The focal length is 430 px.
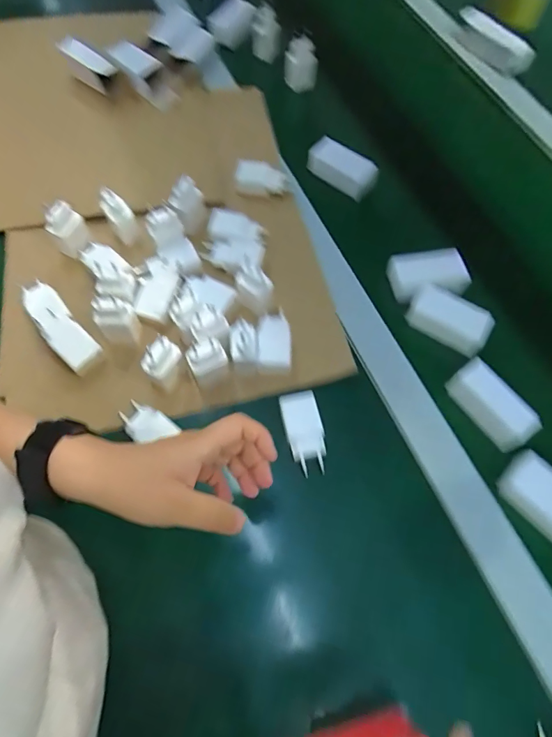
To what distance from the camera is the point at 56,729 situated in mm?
265

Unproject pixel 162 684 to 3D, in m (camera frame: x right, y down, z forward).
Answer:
(-0.102, 0.284, 0.388)

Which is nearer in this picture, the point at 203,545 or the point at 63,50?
the point at 203,545

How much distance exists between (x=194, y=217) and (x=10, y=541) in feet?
1.42

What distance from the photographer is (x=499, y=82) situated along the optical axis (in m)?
0.75

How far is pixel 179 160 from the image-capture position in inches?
27.63

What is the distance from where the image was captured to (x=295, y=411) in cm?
45.4

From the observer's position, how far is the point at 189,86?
27.73 inches

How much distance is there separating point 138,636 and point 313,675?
0.17m

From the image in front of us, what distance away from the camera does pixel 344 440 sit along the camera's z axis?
46.6 cm

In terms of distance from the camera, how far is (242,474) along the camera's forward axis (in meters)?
0.34

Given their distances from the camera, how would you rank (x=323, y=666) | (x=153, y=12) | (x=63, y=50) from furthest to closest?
(x=153, y=12), (x=63, y=50), (x=323, y=666)

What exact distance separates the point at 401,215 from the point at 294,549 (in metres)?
0.53

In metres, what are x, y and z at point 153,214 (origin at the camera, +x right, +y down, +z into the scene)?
(-0.145, -0.182, 0.512)

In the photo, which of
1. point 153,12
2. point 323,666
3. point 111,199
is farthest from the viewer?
point 153,12

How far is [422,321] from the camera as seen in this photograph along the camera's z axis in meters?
0.54

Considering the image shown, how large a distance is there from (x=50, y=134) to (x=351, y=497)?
2.472 ft

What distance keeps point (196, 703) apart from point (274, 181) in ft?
1.99

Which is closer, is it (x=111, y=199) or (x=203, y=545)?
(x=203, y=545)

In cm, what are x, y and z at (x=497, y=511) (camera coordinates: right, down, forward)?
(23.5, 15.1, 45.8)

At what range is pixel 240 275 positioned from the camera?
0.49 m

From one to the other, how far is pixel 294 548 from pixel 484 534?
0.20 meters

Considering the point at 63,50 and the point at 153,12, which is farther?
the point at 153,12
